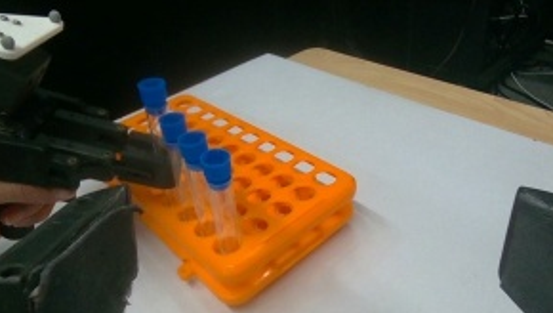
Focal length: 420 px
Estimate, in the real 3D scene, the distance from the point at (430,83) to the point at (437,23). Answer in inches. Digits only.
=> 40.4
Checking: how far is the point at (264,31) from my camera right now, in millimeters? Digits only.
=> 1477
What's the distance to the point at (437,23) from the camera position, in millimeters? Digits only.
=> 1443
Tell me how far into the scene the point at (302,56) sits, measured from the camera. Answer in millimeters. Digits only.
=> 682
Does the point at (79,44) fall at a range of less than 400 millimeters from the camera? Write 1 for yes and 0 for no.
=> 0
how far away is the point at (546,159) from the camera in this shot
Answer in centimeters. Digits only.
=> 36.1
